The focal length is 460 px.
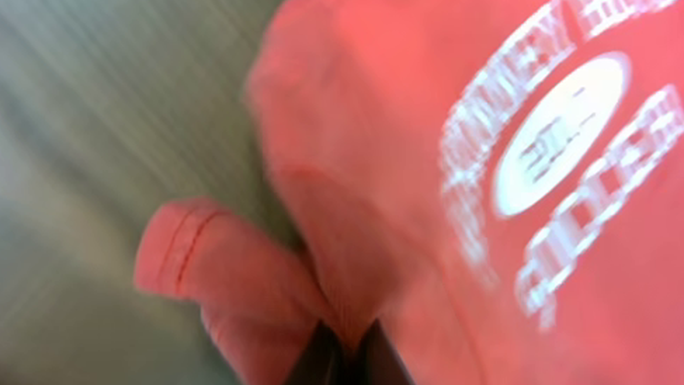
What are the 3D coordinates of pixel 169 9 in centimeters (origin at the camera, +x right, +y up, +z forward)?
(-8.3, 8.9, 21.8)

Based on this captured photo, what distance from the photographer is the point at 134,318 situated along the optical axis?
0.239 meters

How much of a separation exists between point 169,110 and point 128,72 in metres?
0.025

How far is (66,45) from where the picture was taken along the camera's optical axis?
20.6 centimetres

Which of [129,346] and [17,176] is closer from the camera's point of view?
[17,176]

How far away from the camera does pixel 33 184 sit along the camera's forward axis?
0.694 feet

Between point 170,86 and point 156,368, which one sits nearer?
point 170,86

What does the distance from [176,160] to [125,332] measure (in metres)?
0.093

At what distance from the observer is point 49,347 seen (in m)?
0.227

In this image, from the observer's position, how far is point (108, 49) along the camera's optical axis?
0.212 metres

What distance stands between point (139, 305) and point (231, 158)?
0.089 meters

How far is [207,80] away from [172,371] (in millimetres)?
157

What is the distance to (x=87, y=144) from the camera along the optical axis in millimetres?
216

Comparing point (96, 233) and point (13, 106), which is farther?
point (96, 233)

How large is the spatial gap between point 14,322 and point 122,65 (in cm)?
13.2

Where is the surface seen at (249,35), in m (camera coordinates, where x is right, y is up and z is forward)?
(-0.048, 0.081, 0.233)

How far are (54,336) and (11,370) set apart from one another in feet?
0.075

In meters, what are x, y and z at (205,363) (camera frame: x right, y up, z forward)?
(-0.076, -0.095, 0.258)

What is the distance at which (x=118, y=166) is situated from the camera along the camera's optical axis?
0.732 feet

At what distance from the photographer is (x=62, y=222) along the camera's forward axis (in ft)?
0.718

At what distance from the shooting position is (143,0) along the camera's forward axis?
21.3 cm
